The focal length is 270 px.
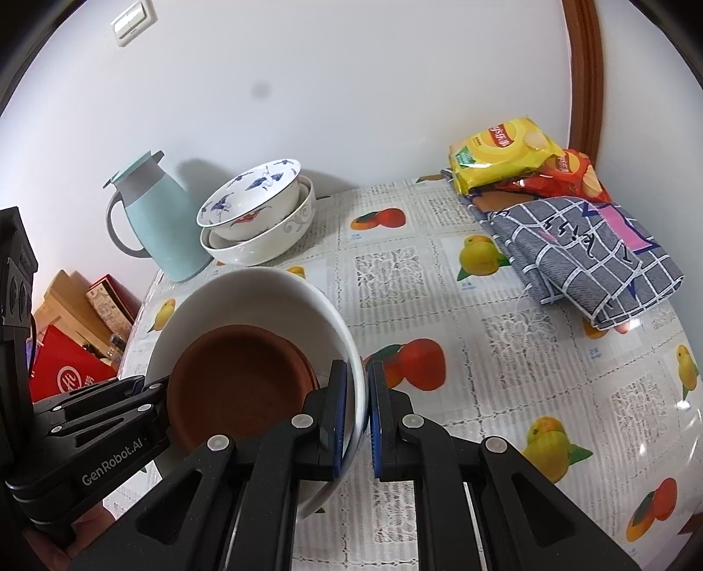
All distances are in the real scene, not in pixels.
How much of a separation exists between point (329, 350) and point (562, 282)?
0.225 meters

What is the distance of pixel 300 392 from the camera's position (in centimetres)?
11.0

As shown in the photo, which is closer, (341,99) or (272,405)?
(272,405)

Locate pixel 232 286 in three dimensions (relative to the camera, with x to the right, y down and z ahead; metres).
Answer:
(-0.064, -0.007, 0.129)

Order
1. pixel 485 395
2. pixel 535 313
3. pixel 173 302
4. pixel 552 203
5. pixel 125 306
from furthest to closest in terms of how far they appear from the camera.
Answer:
pixel 125 306, pixel 173 302, pixel 552 203, pixel 535 313, pixel 485 395

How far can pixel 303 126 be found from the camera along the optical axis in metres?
0.387

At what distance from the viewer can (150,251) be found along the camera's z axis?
1.204 feet

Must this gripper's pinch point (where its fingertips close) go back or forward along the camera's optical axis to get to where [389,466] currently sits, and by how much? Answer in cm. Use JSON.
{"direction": "back", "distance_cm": 6.6}

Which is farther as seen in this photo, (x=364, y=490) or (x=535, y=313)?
(x=535, y=313)

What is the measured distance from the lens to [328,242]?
1.246ft

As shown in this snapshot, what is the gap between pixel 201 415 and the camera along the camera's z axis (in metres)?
0.105

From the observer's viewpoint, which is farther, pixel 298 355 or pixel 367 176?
pixel 367 176

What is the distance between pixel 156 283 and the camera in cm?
45.0

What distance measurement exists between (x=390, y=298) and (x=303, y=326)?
0.592 ft

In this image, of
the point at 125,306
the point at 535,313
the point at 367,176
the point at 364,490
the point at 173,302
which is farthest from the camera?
the point at 125,306

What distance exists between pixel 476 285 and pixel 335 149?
1.095 ft

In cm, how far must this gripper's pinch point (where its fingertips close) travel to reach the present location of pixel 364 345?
14.0

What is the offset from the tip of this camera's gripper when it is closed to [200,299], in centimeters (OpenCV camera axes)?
(-8.6, -3.6, 0.0)

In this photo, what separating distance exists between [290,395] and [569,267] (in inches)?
10.24

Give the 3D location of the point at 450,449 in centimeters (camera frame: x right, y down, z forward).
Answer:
(2.5, 4.1, 6.3)

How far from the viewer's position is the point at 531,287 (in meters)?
0.253

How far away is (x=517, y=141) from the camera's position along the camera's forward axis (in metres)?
0.293

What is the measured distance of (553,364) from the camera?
20.7 cm

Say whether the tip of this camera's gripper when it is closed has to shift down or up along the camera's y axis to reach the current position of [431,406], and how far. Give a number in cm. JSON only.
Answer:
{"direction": "down", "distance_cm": 5.7}

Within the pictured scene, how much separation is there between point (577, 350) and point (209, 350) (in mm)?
310

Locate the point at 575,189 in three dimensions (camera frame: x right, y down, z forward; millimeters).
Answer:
(333, -169, 287)

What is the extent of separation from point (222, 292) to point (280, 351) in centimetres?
4.8
